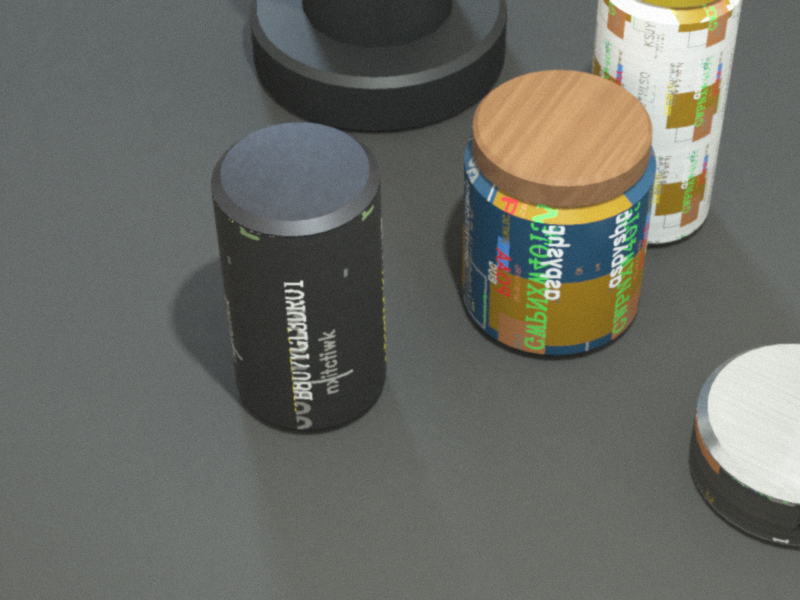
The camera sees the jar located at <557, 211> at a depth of 67.9 cm.
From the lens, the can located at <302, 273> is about 64.2 cm away.
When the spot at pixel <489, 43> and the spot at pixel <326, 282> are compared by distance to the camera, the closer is the spot at pixel <326, 282>.
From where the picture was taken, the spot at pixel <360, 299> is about 66.7 cm away.
